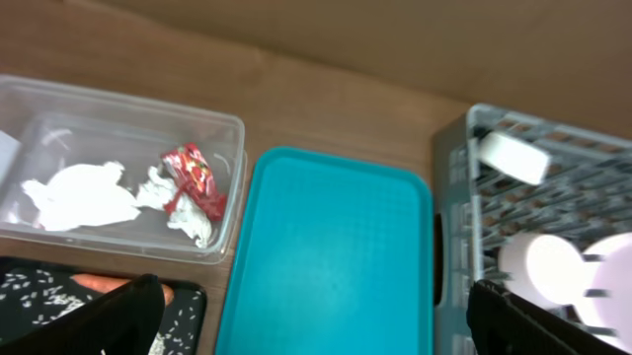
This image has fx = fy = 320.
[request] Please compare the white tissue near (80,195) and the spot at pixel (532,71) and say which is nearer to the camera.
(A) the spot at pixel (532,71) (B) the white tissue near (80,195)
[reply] B
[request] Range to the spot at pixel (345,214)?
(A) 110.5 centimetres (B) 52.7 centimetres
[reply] B
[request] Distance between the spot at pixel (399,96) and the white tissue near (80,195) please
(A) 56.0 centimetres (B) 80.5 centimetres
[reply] A
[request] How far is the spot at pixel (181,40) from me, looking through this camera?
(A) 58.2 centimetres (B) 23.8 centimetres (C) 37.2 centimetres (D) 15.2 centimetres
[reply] A
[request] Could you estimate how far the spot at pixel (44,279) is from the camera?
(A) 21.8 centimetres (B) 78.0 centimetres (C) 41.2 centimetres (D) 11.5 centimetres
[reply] C
